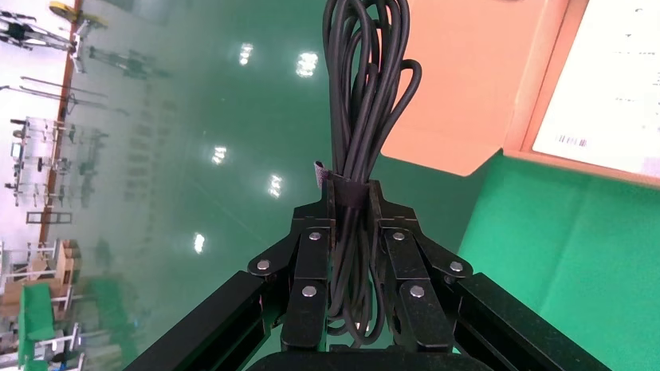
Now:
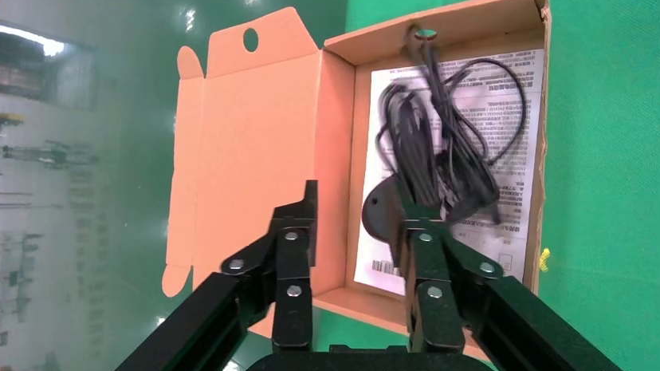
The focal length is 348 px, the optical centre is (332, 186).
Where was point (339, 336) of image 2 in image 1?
[506, 189]
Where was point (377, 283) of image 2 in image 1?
[559, 148]
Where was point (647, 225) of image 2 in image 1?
out of view
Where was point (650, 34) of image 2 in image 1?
out of view
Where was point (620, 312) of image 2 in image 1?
out of view
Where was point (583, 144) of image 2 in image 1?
out of view
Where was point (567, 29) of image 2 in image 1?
out of view
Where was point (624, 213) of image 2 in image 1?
out of view
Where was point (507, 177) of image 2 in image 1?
out of view
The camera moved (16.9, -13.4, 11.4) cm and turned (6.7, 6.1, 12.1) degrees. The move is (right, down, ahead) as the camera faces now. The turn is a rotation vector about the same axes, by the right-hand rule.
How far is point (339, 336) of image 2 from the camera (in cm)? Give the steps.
Match in image 1: (506, 189)
Lens distortion: small
Without the rotation = (506, 189) rotated by (-6.7, -6.1, -12.1) degrees = (463, 197)
Parallax in y = 197 - 336 = -139 px
Pixels from centre = 197 - 186 = 11 px
Depth = (focal length * move down - pixels from centre * move ahead) / parallax = (348 * (-13.4) - 11 * 11.4) / (-139) = (-4663.2 - 125.4) / (-139) = -4788.6 / (-139) = 34.5 cm
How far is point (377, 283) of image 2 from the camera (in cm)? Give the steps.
Match in image 1: (559, 148)
Lens distortion: small
Without the rotation = (559, 148) rotated by (-6.7, -6.1, -12.1) degrees = (500, 150)
Parallax in y = 150 - 283 = -133 px
Pixels from centre = 150 - 186 = -36 px
Depth = (focal length * move down - pixels from centre * move ahead) / parallax = (348 * (-13.4) - (-36) * 11.4) / (-133) = (-4663.2 - (-410.4)) / (-133) = -4252.8 / (-133) = 32.0 cm
